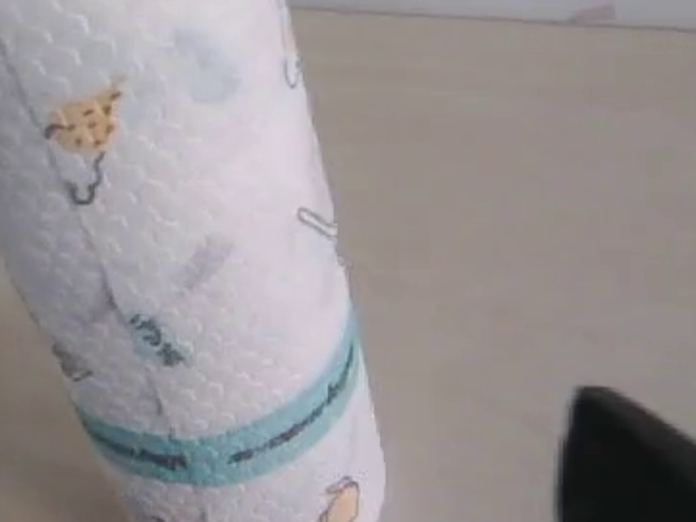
(1) Point [72, 114] to point [554, 351], how far?
Options: 127 millimetres | 213 millimetres
Solution: 213 millimetres
(2) Along the viewing direction, how far away is point [573, 295]?
Options: 350 millimetres | 490 millimetres
Solution: 350 millimetres
(3) depth from camera for point [430, 388]
Options: 176 millimetres | 330 millimetres
Solution: 330 millimetres
(4) the depth at point [411, 339]?
Options: 141 millimetres | 90 millimetres | 345 millimetres | 221 millimetres
Solution: 345 millimetres
(5) Give me the range from the camera to point [326, 6].
Options: 516 millimetres | 235 millimetres
Solution: 516 millimetres
(6) From where this photo was taken, how far away is point [652, 58]?
Options: 440 millimetres | 293 millimetres | 130 millimetres | 195 millimetres
Solution: 440 millimetres
